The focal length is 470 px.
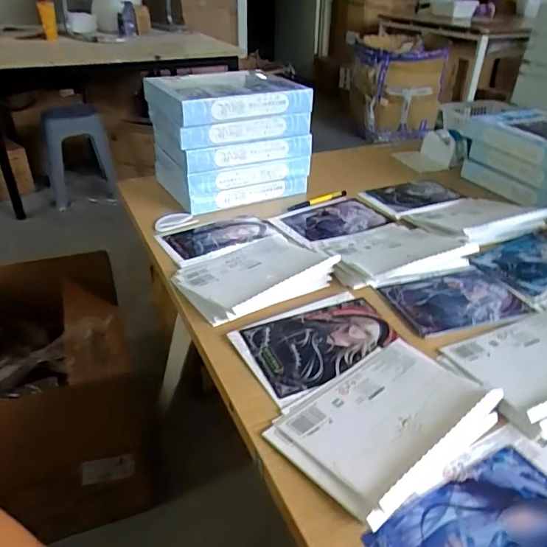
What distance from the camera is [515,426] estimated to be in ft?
1.454

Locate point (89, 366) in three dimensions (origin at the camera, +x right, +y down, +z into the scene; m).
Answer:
(-0.386, 0.196, 0.987)

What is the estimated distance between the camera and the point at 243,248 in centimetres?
71.7

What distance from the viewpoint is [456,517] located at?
36.8 centimetres

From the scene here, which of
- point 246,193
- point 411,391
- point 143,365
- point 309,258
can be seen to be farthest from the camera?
point 143,365

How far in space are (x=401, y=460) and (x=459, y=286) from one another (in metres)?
0.334

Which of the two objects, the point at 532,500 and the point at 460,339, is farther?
the point at 460,339

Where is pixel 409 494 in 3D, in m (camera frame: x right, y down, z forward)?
(0.109, 0.177, 0.377)

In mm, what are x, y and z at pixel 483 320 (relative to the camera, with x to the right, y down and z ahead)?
(262, 58, 586)

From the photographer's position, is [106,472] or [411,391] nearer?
[411,391]

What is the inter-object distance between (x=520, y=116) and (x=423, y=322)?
63.4 centimetres

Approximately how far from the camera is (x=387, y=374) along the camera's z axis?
0.487 meters

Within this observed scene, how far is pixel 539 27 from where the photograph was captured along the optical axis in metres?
1.130

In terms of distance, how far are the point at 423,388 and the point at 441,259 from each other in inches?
9.30

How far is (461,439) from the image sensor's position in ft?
1.368

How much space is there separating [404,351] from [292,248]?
0.778ft

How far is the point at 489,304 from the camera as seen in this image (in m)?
0.611

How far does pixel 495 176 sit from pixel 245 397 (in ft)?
2.451

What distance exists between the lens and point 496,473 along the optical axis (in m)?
0.401

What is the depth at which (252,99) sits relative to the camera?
759 millimetres

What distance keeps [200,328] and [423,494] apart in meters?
0.302

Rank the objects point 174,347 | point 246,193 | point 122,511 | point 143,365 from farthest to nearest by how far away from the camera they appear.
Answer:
point 143,365
point 122,511
point 174,347
point 246,193
